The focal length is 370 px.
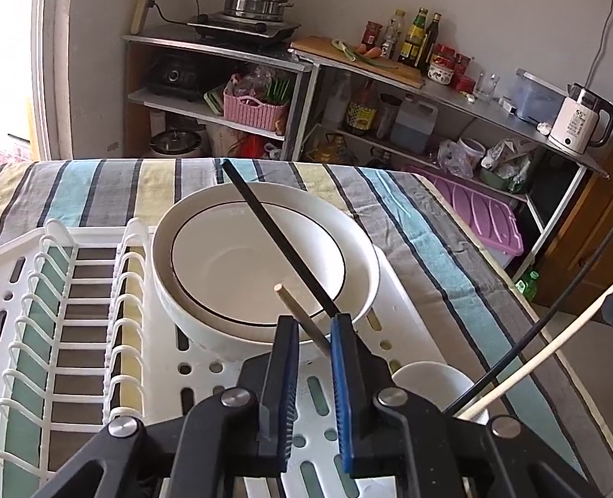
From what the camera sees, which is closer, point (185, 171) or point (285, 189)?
point (285, 189)

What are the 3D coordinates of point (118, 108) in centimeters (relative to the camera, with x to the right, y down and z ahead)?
(-76.5, -55.7, 126.7)

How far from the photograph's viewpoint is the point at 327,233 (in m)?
0.275

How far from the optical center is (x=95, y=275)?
28.1 centimetres

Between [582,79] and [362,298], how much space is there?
1699mm

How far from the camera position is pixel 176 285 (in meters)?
0.210

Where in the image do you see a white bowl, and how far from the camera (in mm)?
(262, 267), 262 mm

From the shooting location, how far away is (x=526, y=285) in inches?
50.49

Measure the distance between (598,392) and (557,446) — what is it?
1.444m

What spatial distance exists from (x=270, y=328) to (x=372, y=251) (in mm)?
102

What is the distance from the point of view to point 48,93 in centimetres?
95.7

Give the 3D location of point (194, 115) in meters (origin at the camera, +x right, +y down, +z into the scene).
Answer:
(-0.416, -0.490, 1.254)

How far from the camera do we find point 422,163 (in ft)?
4.746

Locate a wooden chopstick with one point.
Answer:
(300, 317)

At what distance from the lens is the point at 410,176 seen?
0.564 metres

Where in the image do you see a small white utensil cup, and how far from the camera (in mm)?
(427, 383), 207 mm

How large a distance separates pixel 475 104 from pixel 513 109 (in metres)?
0.262

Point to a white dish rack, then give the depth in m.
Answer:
[41, 350], 0.211 m

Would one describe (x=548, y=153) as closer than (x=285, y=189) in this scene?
No

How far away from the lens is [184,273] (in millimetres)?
222

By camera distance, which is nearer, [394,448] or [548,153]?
[394,448]
